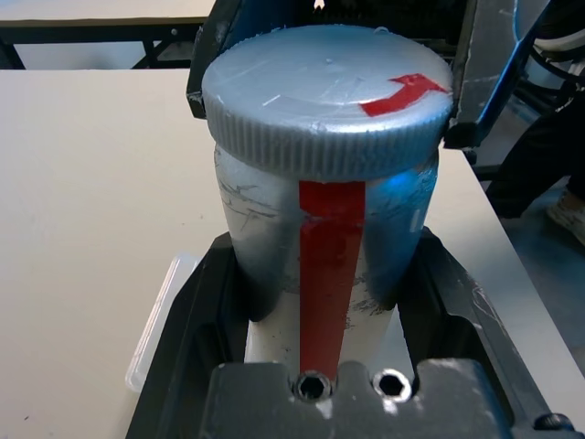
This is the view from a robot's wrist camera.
<question>What would the bottle measure tip to tip? Report lengths in centimetres. Round it. Digits only.</question>
<answer>7</answer>
<question>How wide does the bottle measure? Report lengths in centimetres. Round it. Digits only.</question>
<answer>5</answer>
<question>Give me the depth of the bottle. Report lengths in centimetres. Round it. Digits only.</question>
<answer>8</answer>
